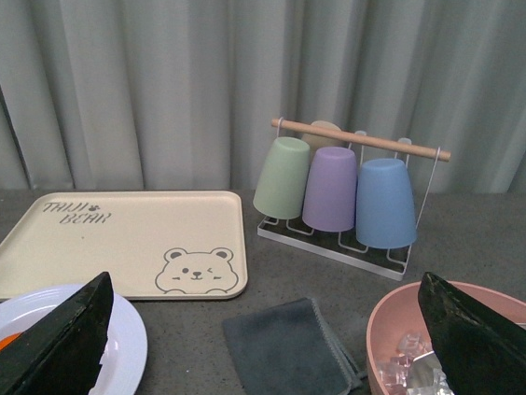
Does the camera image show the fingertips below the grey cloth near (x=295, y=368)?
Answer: No
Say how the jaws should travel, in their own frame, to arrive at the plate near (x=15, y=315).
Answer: 25.9 centimetres to the left, 26.7 centimetres down, 22.9 centimetres forward
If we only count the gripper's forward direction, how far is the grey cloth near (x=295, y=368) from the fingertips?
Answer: About 17.8 centimetres
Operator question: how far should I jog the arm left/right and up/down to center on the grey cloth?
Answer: 6.4 centimetres to the right, 28.9 centimetres down
